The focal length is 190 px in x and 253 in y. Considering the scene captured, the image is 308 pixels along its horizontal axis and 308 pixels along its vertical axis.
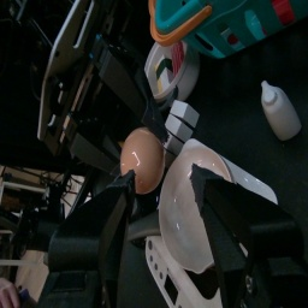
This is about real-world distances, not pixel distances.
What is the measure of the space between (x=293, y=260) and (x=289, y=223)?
0.034 feet

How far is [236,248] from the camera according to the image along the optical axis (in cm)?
10.7

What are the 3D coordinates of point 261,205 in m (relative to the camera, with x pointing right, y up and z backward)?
(0.049, -0.017, -0.085)

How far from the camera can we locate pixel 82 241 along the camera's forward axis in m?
0.071

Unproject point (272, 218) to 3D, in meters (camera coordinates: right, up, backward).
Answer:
(0.048, -0.019, -0.076)

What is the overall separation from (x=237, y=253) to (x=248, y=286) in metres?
0.030

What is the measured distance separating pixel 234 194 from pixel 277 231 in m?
0.026

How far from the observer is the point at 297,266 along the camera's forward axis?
70mm

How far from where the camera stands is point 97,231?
0.244 ft

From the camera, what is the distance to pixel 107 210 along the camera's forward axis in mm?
89

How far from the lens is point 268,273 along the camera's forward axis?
0.068m

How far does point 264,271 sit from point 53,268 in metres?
0.078

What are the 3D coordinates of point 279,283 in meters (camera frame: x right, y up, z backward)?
(0.045, -0.034, -0.066)

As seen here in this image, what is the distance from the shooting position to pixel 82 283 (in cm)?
6.8

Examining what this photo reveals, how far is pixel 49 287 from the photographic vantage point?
67mm

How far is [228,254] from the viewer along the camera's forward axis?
106mm
